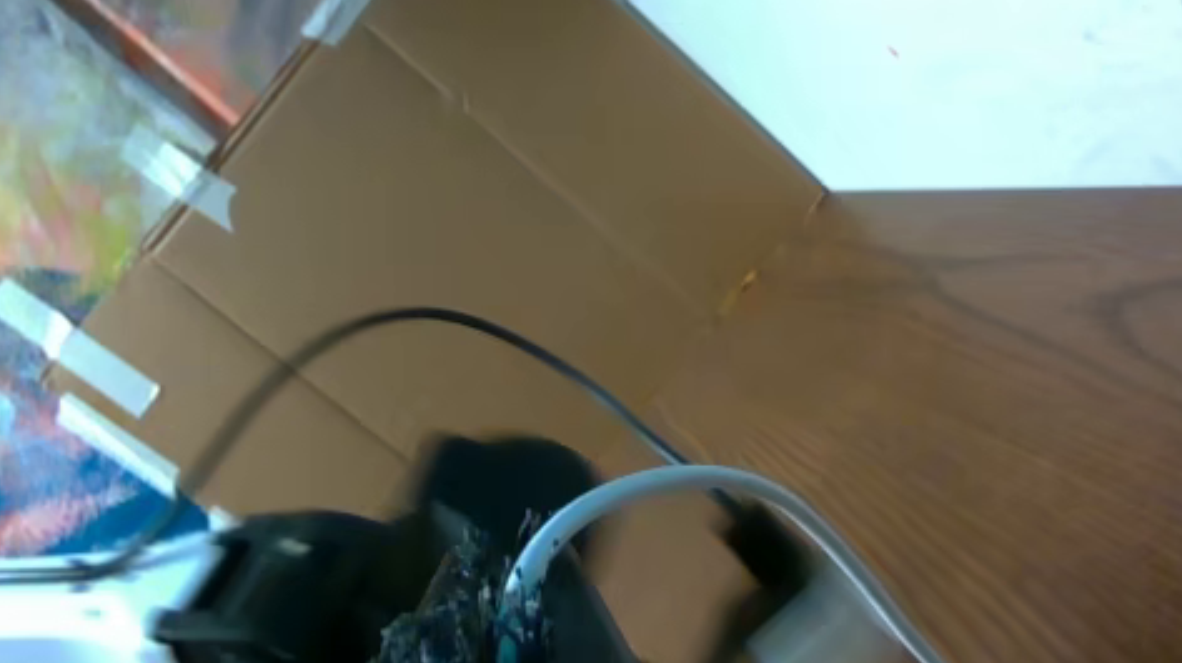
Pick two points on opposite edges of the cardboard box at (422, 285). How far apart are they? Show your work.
Actual size ≈ 78.9 cm
Endpoints: (229, 509), (644, 28)
Size in pixels = √((644 − 229)² + (509 − 28)²) = 635 px
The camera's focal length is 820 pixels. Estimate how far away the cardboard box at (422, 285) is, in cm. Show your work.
Distance from the camera = focal length × actual size / size in pixels = 820 × 78.9 / 635 = 101.9 cm
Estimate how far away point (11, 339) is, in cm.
98.8
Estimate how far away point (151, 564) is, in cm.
33.0
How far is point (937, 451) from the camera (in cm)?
55.0
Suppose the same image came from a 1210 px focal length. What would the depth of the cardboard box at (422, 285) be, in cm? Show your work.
Distance from the camera = focal length × actual size / size in pixels = 1210 × 78.9 / 635 = 150.3 cm
